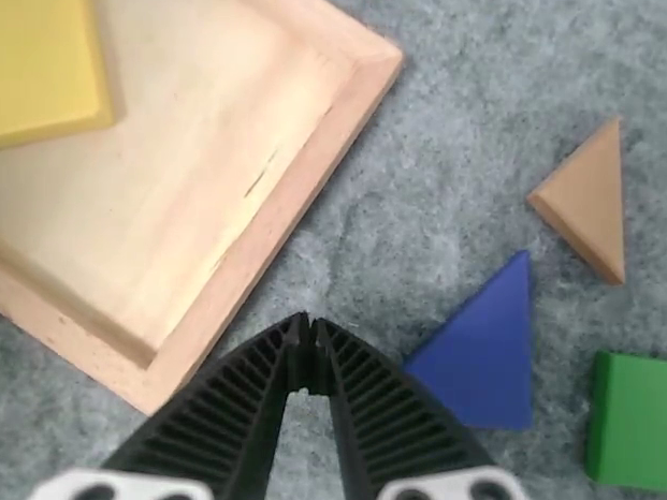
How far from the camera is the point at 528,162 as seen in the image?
146mm

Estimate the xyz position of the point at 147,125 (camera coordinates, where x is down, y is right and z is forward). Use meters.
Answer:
(-0.038, -0.056, 0.146)

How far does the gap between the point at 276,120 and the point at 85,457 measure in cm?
11.2

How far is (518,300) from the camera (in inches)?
5.42

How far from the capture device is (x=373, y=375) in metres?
0.098

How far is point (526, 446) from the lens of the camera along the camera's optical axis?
0.463ft

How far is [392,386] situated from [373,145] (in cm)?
7.7

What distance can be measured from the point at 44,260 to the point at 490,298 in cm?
13.0

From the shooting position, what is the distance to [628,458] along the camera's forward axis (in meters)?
0.136

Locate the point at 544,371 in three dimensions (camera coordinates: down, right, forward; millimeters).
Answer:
(35, 61, 142)

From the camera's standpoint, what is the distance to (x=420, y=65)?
0.489 feet

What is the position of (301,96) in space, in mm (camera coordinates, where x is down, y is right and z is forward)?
(-46, -10, 146)

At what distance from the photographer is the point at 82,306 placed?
0.143 meters

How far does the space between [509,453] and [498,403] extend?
0.017 m

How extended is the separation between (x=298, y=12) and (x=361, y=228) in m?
0.068

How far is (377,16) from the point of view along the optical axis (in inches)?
5.92

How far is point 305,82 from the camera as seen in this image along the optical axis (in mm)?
147

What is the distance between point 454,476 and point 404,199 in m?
0.087
